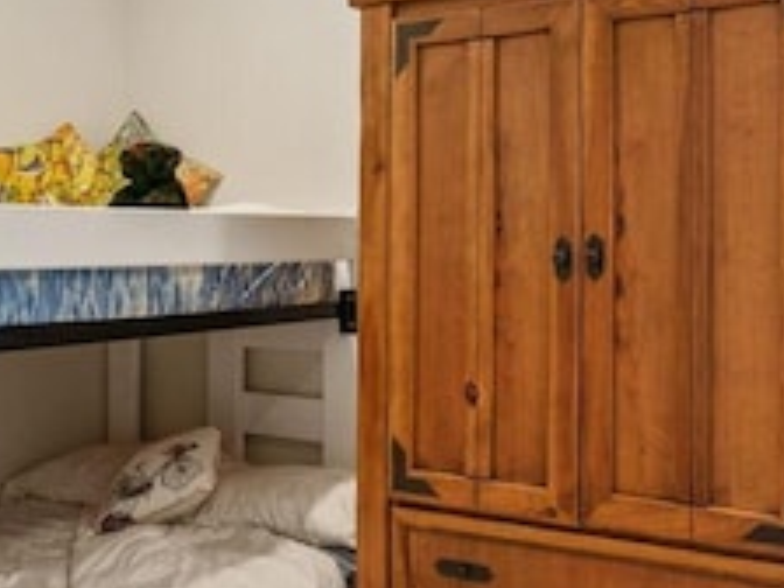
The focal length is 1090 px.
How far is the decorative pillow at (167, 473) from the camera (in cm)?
274.7
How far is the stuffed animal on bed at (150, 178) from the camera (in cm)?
287.1
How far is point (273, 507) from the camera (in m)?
2.662
